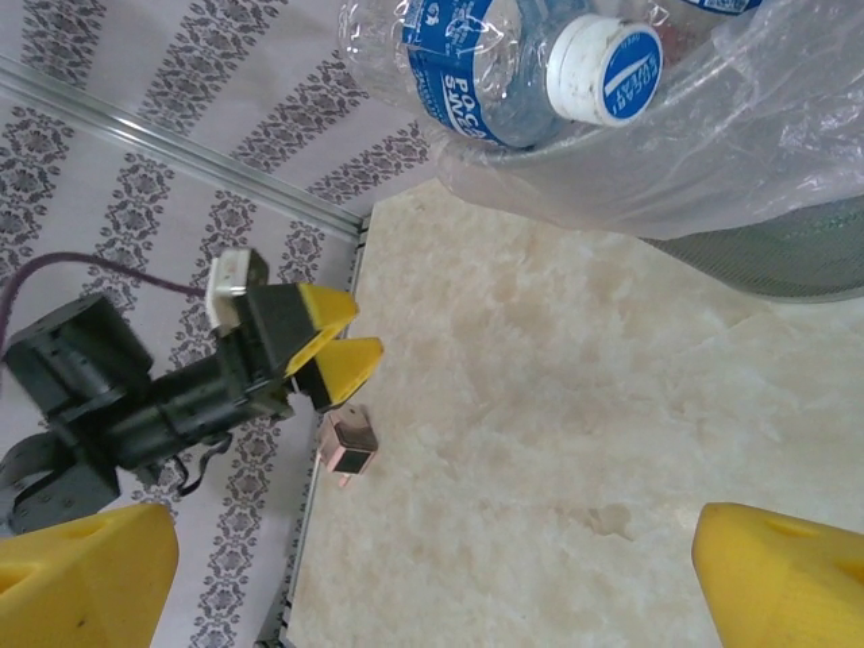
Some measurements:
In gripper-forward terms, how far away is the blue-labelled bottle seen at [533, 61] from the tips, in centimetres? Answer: 12.6 cm
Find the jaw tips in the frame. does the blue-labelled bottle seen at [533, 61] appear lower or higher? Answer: higher
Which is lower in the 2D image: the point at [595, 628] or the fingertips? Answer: the point at [595, 628]
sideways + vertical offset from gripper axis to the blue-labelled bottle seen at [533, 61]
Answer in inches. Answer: right by 1.3 in, up by 3.0 in
